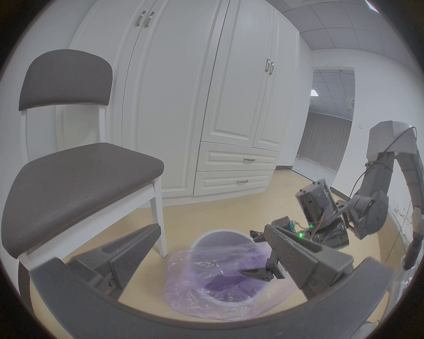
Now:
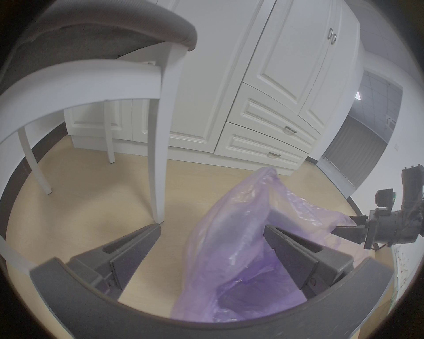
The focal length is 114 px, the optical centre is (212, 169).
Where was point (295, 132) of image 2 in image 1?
[254, 160]
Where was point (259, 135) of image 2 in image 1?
[224, 172]
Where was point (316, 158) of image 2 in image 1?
[289, 164]
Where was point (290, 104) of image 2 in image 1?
[242, 142]
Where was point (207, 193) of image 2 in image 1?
[194, 227]
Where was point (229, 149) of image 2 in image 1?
[204, 189]
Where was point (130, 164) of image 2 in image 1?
[131, 217]
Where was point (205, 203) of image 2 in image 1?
[194, 235]
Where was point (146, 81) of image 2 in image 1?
[148, 193]
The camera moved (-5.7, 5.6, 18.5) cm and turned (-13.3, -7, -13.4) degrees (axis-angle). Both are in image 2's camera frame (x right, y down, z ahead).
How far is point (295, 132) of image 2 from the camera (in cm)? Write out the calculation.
In image 1: (254, 160)
Lens distortion: too large to triangulate
Estimated depth ≈ 58.0 cm
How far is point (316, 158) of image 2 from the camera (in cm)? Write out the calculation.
In image 1: (289, 164)
Lens distortion: too large to triangulate
Estimated depth ≈ 179.2 cm
